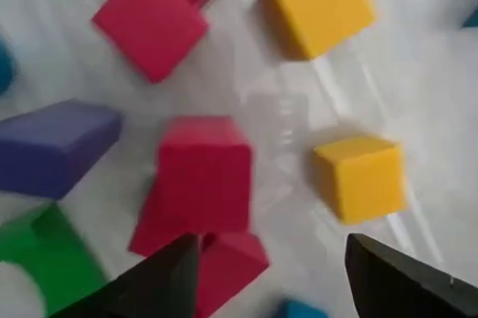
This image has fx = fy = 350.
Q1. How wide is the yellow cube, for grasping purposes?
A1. 4.2 cm

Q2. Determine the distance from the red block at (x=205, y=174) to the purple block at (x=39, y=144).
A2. 4.6 cm

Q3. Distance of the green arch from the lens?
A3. 16.5 cm

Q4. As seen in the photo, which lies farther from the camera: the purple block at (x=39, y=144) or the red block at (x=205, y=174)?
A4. the red block

